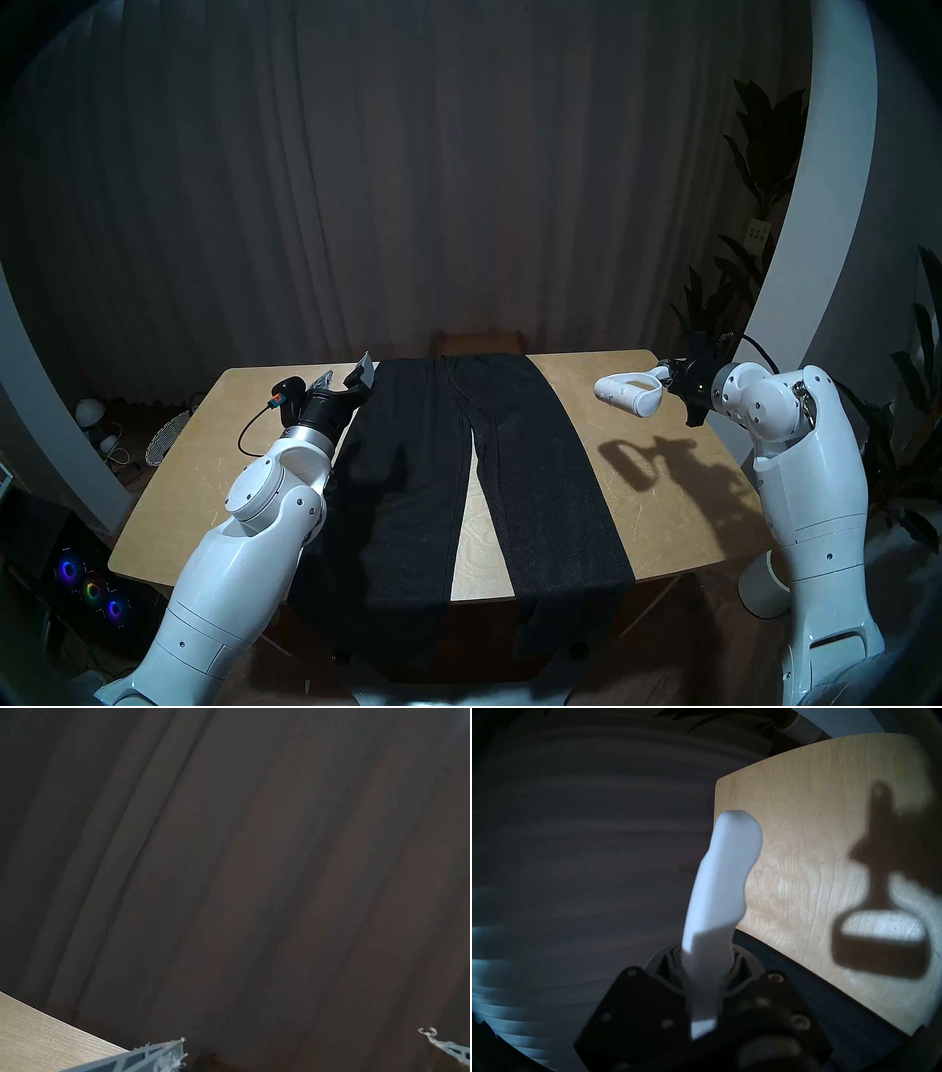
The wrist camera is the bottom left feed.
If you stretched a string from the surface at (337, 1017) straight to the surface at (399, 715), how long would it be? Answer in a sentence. My estimate is 0.935m.
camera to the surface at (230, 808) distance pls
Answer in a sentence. The camera is 1.042m from the surface at (230, 808).
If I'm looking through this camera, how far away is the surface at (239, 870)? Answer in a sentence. I'd say 1.059m.
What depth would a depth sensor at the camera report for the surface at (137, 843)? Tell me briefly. About 1.041m.
